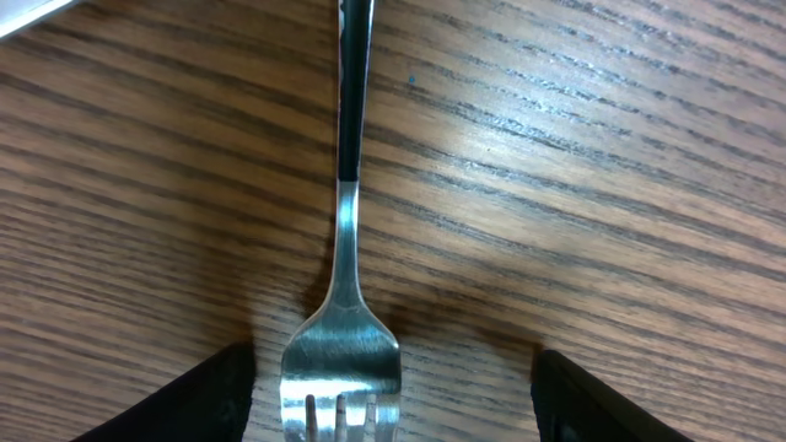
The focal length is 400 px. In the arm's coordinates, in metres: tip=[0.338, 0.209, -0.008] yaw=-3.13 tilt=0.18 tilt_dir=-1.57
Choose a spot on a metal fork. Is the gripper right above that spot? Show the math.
Metal fork: at (342, 306)
Where the gripper would land: (390, 363)
Error right in the picture ~ -0.011 m
Error up in the picture ~ 0.017 m
Picture right, in the arm's axes = (cos(yaw), sin(yaw)) = (cos(-3.13), sin(-3.13)) = (-1.000, -0.012)
Picture up, in the arm's axes = (-sin(yaw), cos(yaw)) = (0.012, -1.000)
Move = error right * picture right + error up * picture up = -0.011 * (-1.000, -0.012) + 0.017 * (0.012, -1.000) = (0.011, -0.017) m
Goal = tip + move = (0.338, 0.209) + (0.011, -0.017) = (0.349, 0.192) m
Length of the move = sqrt(0.011**2 + (-0.017)**2) = 0.02025 m
Lined up (within 0.02 m)? 0.02025 >= 0.02, so no
